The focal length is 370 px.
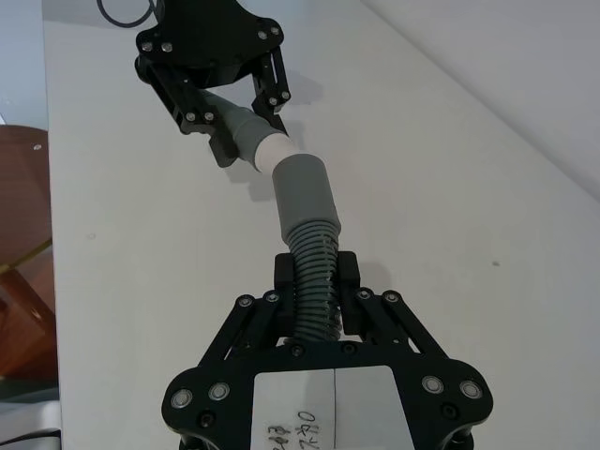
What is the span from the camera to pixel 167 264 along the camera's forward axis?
0.910 ft

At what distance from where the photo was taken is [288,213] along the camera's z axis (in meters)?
0.176

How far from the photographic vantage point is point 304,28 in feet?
1.621

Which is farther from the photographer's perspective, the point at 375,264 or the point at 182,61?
the point at 375,264

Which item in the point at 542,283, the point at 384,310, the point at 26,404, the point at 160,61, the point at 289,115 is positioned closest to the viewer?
the point at 384,310

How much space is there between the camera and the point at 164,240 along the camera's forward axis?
290 millimetres

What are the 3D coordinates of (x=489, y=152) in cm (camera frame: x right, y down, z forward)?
(18.3, -7.1, 35.7)

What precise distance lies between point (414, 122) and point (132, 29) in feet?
1.276

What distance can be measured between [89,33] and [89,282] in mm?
385

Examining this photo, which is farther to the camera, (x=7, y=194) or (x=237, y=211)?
(x=7, y=194)

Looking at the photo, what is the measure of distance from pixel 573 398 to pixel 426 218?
15.2 centimetres

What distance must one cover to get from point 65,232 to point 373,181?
0.261m

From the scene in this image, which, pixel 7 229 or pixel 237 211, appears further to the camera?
pixel 7 229

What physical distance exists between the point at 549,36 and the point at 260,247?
33.5cm

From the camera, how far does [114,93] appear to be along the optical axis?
40.5 cm

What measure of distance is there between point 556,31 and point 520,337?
285 millimetres

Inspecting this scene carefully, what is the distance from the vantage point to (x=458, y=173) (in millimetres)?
338

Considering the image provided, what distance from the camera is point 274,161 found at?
18.7 cm

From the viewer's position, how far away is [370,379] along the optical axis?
105 mm

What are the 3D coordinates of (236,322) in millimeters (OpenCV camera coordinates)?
(-25, 37, 140)

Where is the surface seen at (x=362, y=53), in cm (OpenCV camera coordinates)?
(7.6, -21.5, 46.0)

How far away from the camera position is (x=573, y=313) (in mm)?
258

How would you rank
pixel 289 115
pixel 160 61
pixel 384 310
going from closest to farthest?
pixel 384 310 < pixel 160 61 < pixel 289 115
